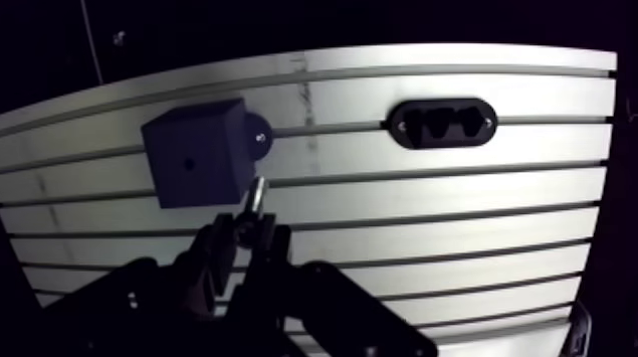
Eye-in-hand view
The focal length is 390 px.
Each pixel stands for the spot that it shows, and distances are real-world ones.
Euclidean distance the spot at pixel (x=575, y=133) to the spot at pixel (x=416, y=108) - 182 mm
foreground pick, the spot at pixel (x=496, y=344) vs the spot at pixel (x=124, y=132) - the spot at pixel (x=124, y=132)
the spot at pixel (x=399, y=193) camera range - 373 mm
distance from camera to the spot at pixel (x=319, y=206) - 383 mm
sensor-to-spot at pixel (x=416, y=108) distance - 334 mm
